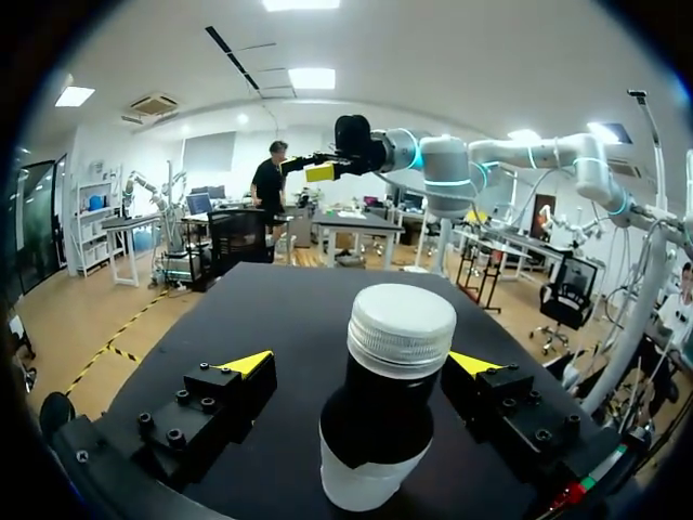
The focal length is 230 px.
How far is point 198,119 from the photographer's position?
275.7cm

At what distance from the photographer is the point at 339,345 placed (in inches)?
14.64

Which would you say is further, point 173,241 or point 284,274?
point 173,241

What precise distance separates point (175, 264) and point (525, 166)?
10.785 ft

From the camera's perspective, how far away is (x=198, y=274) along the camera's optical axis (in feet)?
7.969

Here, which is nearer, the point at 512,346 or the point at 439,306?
the point at 439,306

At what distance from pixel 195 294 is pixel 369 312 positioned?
109.59 inches

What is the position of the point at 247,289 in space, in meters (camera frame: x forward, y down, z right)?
(0.515, 0.053, -0.260)

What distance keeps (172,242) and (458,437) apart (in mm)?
3223

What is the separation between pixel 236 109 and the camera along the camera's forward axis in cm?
269.0

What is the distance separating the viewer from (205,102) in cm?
224.8

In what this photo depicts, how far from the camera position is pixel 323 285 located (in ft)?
1.983

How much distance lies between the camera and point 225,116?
283.9 cm

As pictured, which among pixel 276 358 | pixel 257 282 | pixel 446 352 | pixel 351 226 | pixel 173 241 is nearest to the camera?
pixel 446 352

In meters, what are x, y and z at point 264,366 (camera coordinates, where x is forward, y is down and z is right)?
(0.092, 0.045, -0.041)

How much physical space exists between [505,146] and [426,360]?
0.741 meters

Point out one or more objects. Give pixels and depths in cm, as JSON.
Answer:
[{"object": "bottle", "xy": [374, 428], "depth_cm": 8.3}]

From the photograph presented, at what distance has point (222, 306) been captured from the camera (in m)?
0.427
